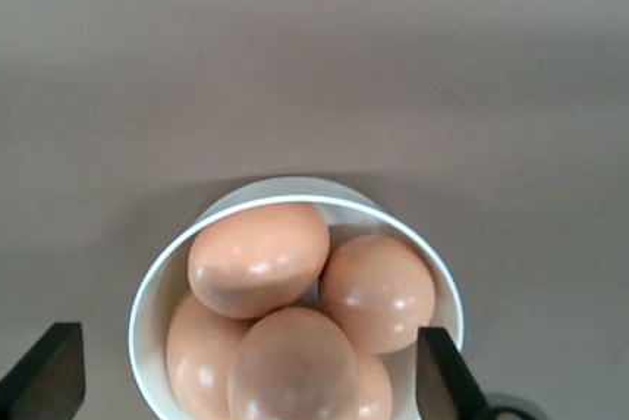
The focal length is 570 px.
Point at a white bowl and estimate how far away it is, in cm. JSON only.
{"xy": [147, 357], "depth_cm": 21.2}
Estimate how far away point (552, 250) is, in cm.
24.7
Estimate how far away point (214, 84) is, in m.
0.219
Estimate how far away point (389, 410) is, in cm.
21.8
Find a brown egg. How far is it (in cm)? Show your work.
Pixel: (254, 260)
Opposite edges: (192, 289), (327, 229)
Size in pixels = √((327 - 192)² + (289 - 229)²) = 148 px
Physical size ≈ 5.4 cm
Distance from the camera = focal length × physical size / size in pixels = 570 × 5.4 / 148 = 20.8 cm
